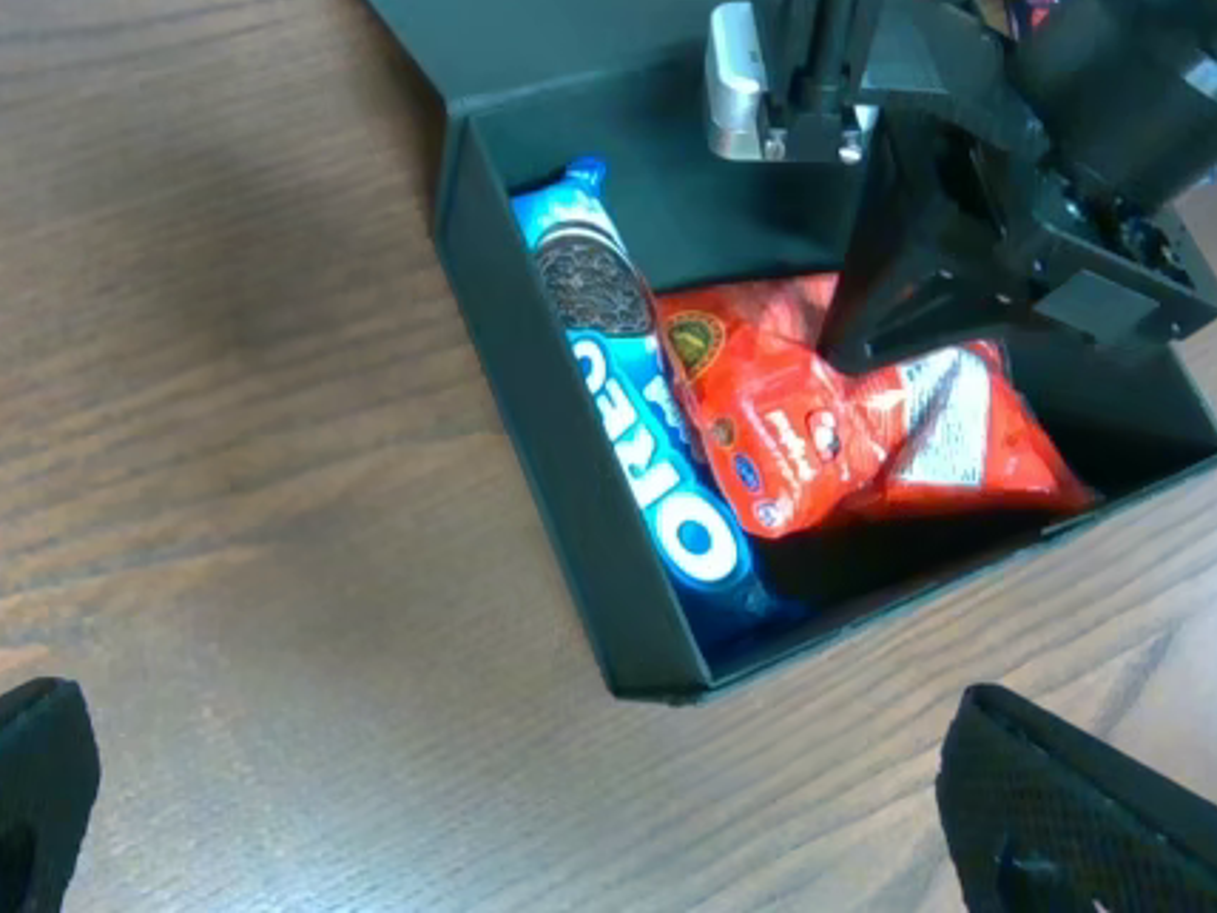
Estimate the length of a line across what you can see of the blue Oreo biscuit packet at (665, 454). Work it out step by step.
Real span ≈ 15.9 cm
Edge pixels: (556, 182), (737, 633)
Span in pixels = √((737 - 556)² + (633 - 182)²) = 486 px
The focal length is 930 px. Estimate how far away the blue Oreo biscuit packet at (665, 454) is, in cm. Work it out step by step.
Depth = focal length · real span / span in pixels = 930 · 15.9 / 486 = 30.4 cm
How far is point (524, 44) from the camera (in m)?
0.30
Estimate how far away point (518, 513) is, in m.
0.33
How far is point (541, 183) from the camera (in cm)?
34.0
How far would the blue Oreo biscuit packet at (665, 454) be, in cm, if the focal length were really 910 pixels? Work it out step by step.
Depth = focal length · real span / span in pixels = 910 · 15.9 / 486 = 29.8 cm
